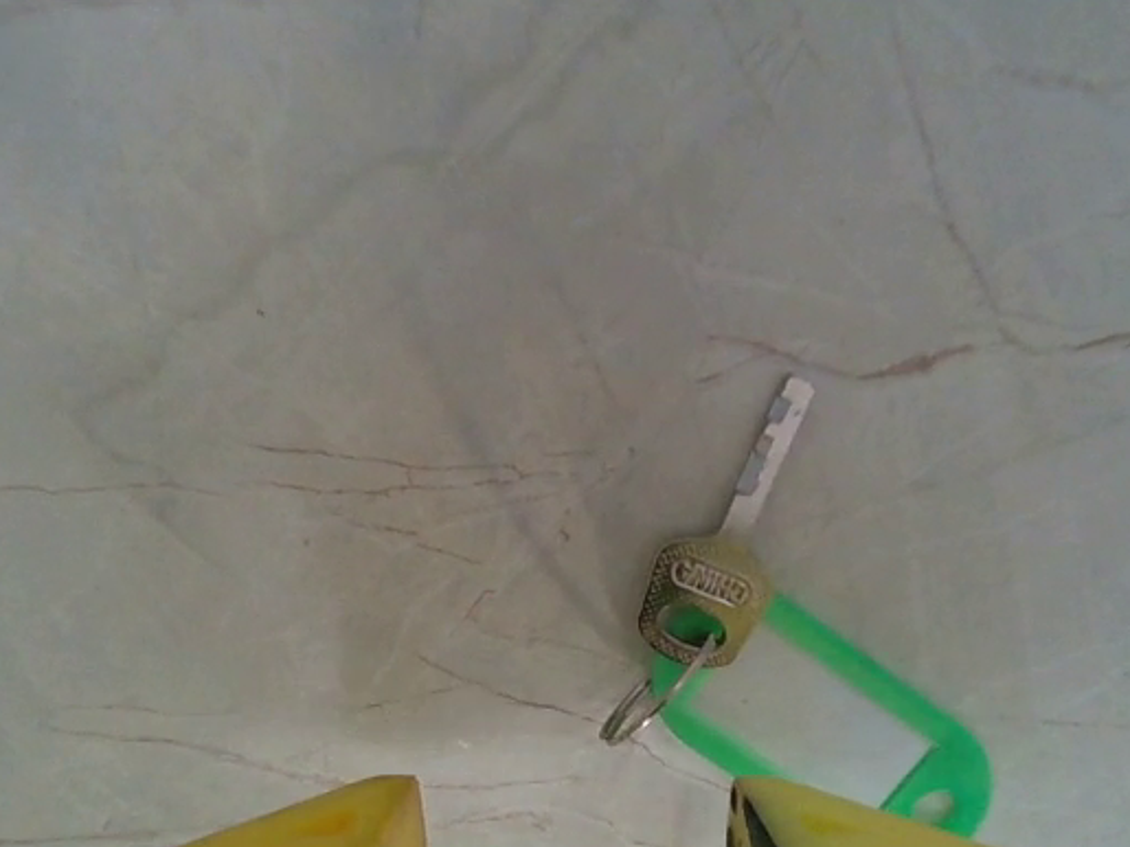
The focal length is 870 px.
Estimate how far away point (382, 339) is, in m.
0.10
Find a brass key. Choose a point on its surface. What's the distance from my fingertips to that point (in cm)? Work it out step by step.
Where the fingertips would meet: at (576, 821), depth ≈ 9.3 cm
Brass key: at (707, 591), depth ≈ 10.0 cm
Forward = object depth - fingertip depth = 10.0 - 9.3 = 0.7 cm
Right of the fingertips ≈ 1.5 cm
Down from the fingertips ≈ -2.4 cm
Total distance = sqrt(forward^2 + right^2 + down^2) = sqrt(0.7^2 + 1.5^2 + (-2.4)^2) = 2.9 cm
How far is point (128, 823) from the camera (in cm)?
11.5
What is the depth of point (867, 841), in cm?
7.4
